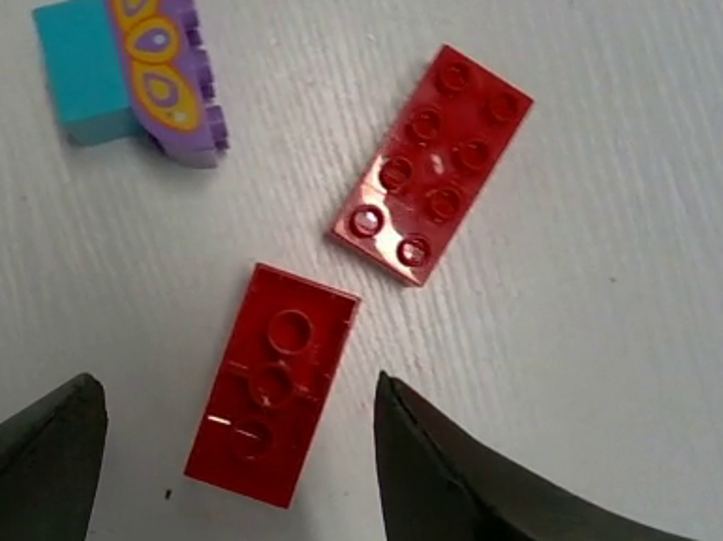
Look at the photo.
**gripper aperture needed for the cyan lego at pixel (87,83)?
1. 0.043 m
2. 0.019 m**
2

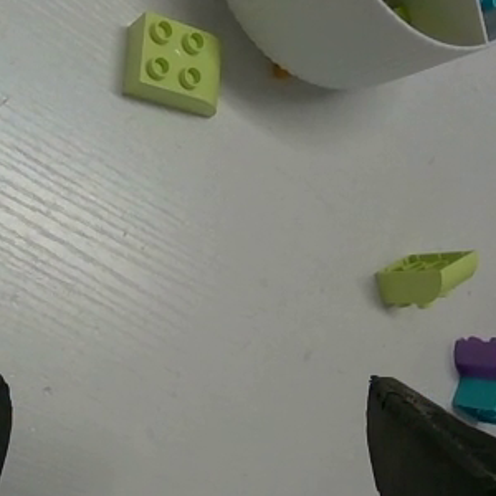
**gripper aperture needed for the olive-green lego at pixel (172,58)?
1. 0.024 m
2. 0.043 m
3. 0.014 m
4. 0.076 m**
2

